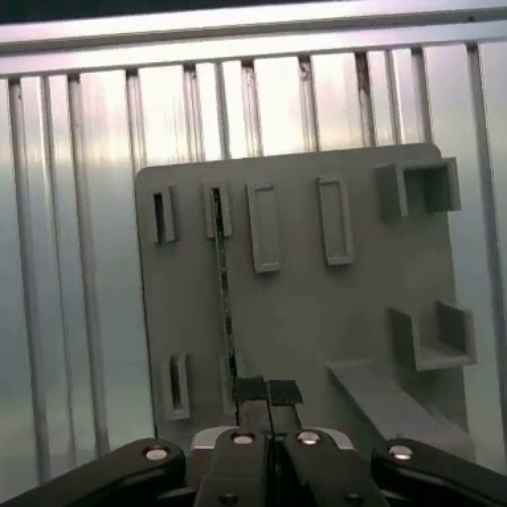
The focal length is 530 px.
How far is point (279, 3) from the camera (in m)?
1.202
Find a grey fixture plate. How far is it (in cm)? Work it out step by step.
Location: (342, 278)
Opposite edges: (146, 315), (453, 289)
Size in pixels = sqrt((453 - 146)^2 + (315 - 289)^2) = 308 px
True size: about 20.6 cm
Depth = focal length * true size / size in pixels = 530 * 20.6 / 308 = 35.4 cm
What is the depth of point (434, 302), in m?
0.351
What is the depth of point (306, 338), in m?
0.348
